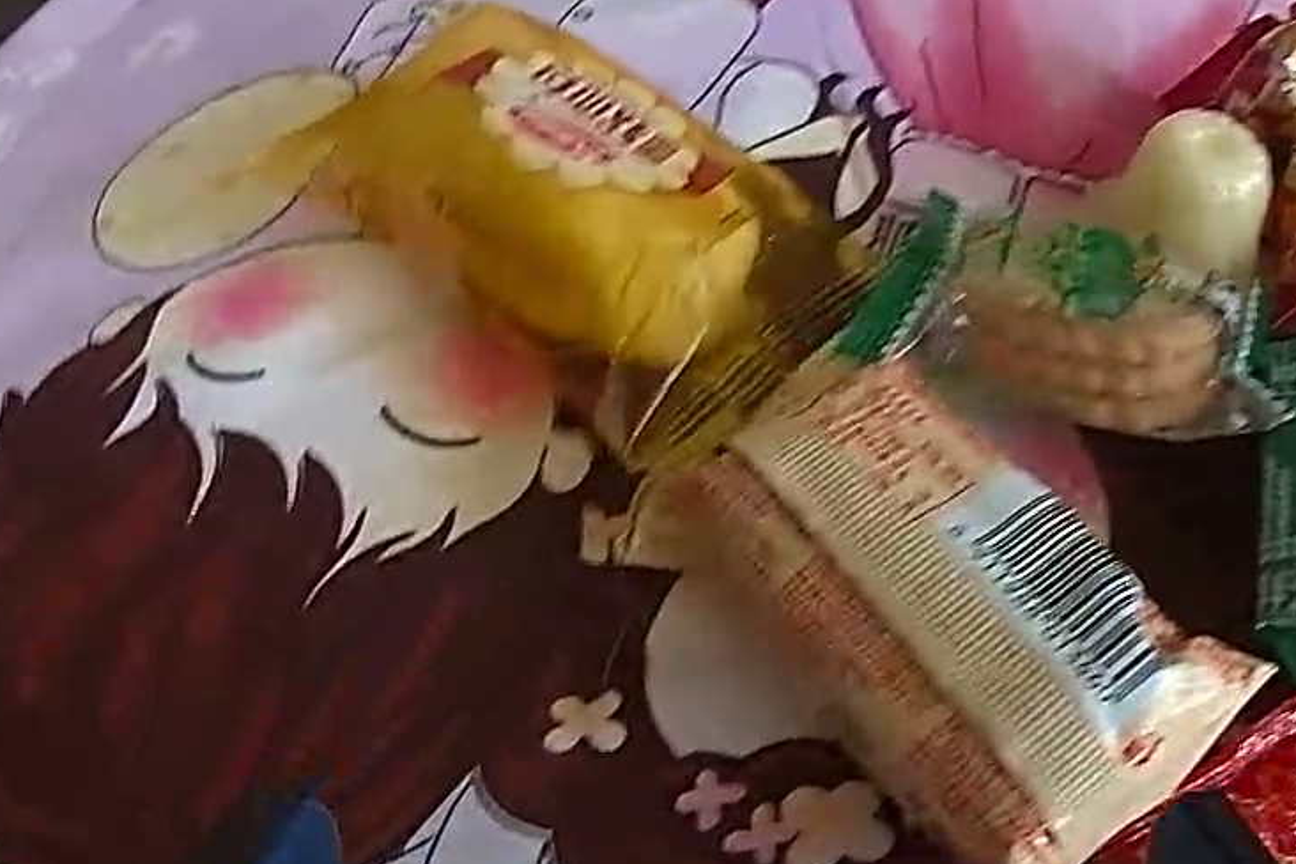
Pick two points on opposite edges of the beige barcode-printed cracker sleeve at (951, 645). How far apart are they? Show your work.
Real span ≈ 8.2 cm
Edge pixels: (749, 423), (1121, 833)
Apparent span = √((1121 − 749)² + (833 − 423)²) = 554 px
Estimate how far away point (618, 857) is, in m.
0.165
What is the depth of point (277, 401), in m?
0.201
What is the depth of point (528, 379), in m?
0.208
